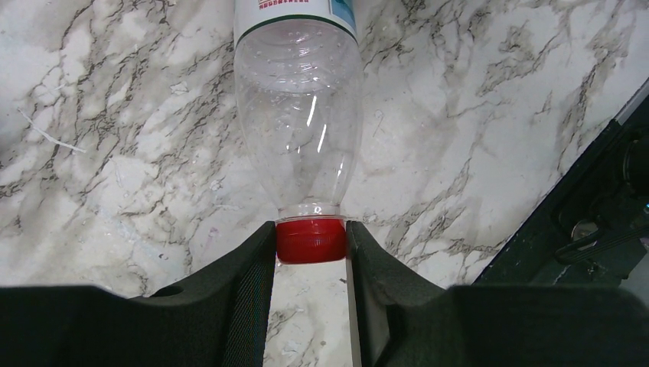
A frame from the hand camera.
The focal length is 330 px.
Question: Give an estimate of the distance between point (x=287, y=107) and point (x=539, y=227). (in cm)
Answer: Around 26.9 centimetres, point to point.

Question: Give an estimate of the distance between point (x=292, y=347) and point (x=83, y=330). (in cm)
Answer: Around 25.1 centimetres, point to point.

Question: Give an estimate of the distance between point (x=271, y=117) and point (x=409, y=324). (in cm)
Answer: Around 11.2 centimetres, point to point.

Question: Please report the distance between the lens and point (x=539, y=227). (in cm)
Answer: About 29.7 centimetres.

